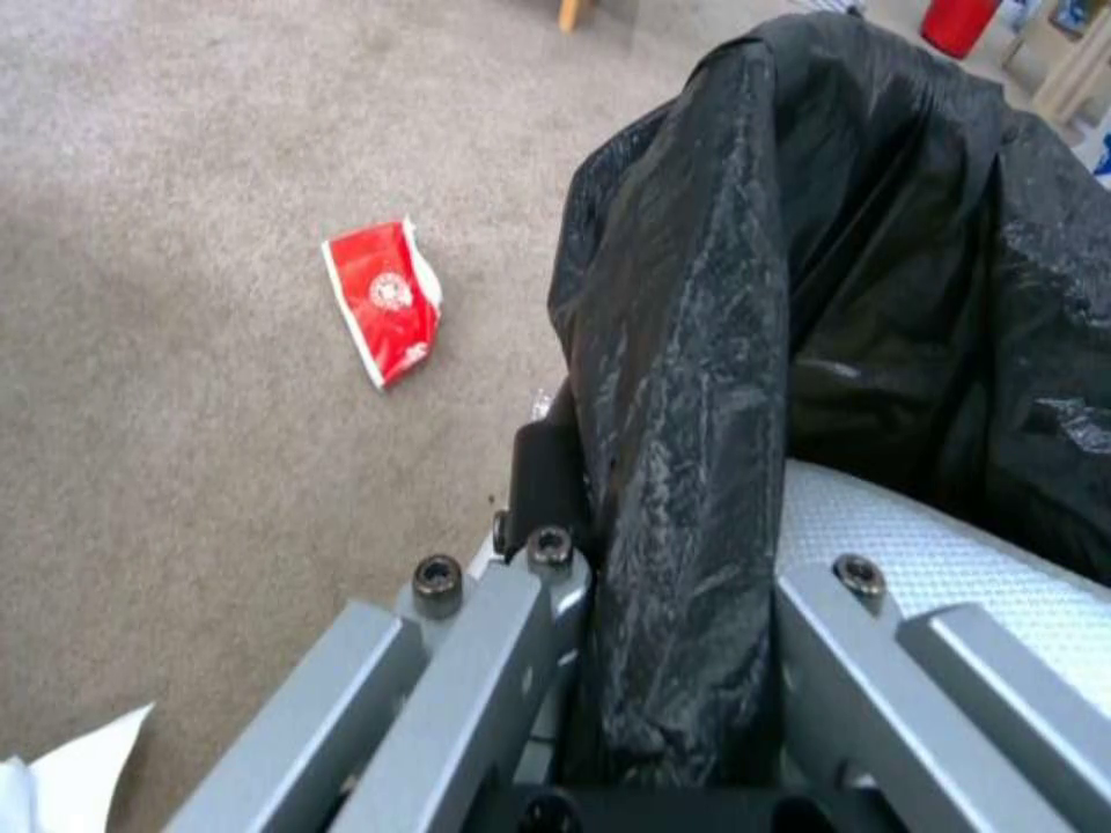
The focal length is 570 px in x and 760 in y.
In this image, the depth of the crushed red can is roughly 0.595 m.
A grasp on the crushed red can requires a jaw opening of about 0.099 m.
